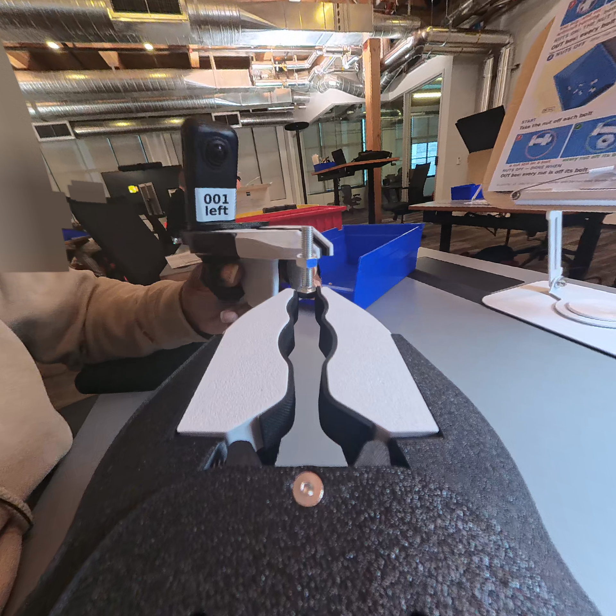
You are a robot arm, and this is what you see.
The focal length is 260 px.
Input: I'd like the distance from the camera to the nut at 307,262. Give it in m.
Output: 0.142 m
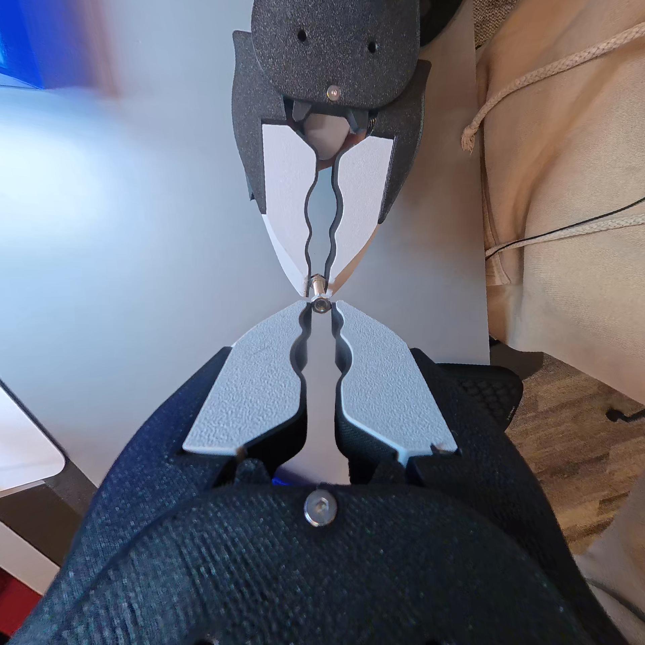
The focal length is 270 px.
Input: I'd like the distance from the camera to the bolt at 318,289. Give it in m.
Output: 0.161 m
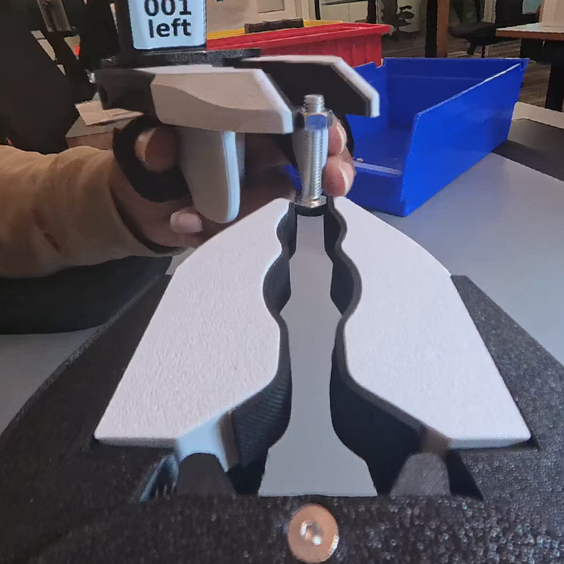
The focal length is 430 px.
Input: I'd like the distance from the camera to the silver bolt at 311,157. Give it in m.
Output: 0.119 m
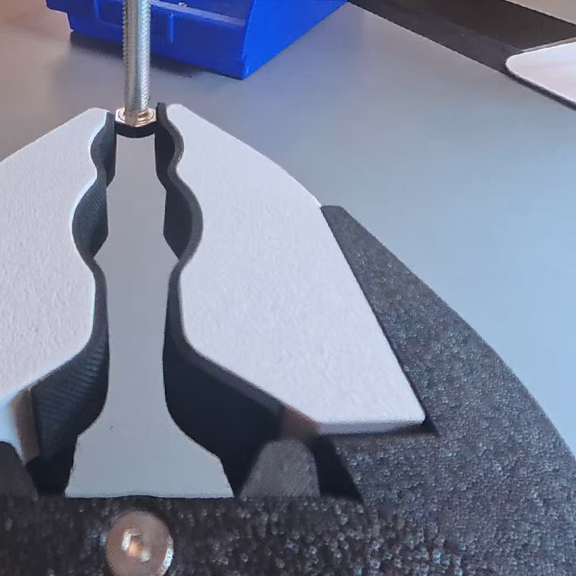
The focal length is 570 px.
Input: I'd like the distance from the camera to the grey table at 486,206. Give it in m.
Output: 0.340 m
